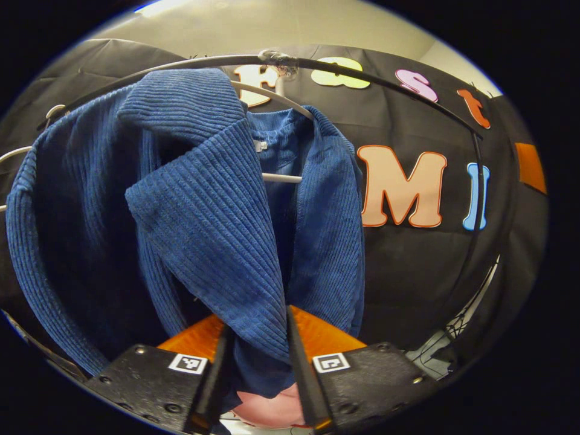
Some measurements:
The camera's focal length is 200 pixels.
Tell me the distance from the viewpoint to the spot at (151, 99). 54 mm.
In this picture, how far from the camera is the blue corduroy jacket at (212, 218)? 74 mm.
